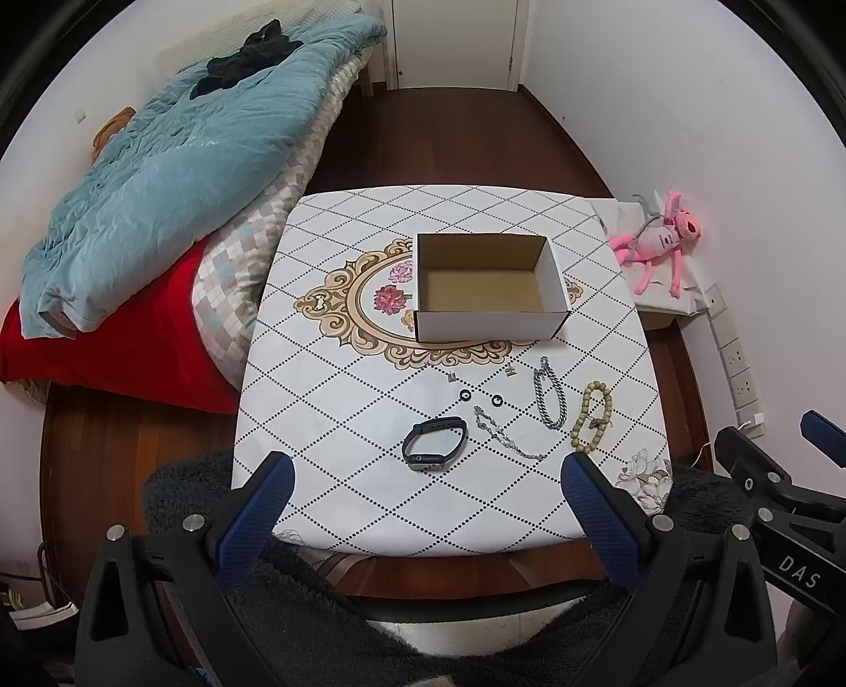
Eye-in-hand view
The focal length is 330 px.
Operator: Perspective aside, which is smaller, the black wristband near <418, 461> or the cardboard box near <480, 287>?
Robot: The black wristband.
Operator: As the camera sees it, how much left or right, up or down, and forward or back does the black wristband near <418, 461> need to travel to get to the cardboard box near <480, 287>? No need to be exact.
Robot: 8 centimetres right, 20 centimetres up and 11 centimetres forward.
